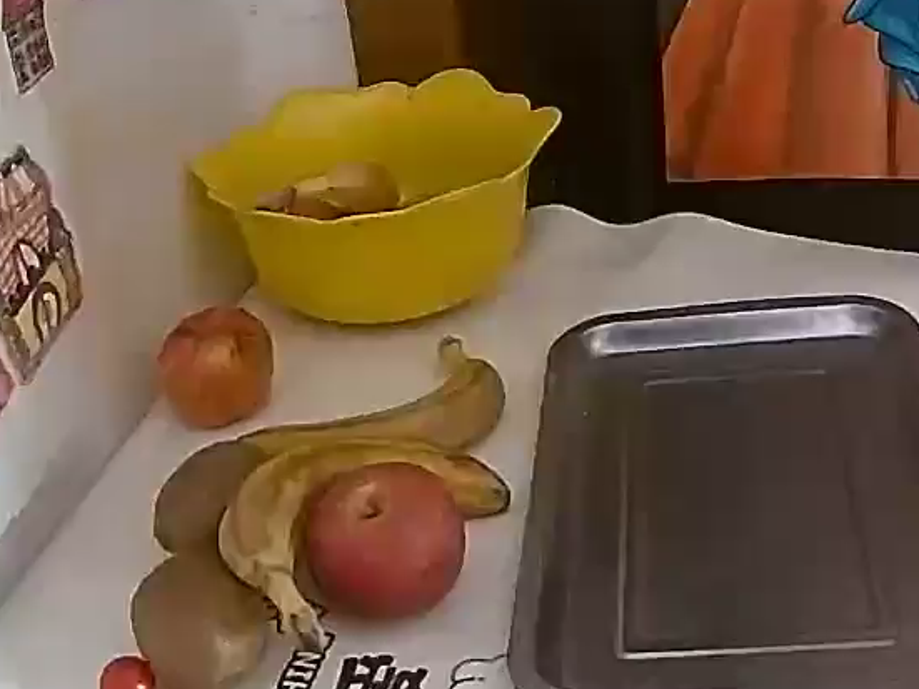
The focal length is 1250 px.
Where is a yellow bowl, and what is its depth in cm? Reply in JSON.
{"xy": [381, 207], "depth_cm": 70.3}
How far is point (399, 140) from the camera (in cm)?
82.0
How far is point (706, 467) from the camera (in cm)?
60.2
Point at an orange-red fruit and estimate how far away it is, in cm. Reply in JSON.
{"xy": [217, 366], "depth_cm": 64.7}
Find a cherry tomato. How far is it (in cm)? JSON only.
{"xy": [125, 683], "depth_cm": 50.1}
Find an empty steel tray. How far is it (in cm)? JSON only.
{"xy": [756, 507], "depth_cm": 57.1}
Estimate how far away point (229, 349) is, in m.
0.650
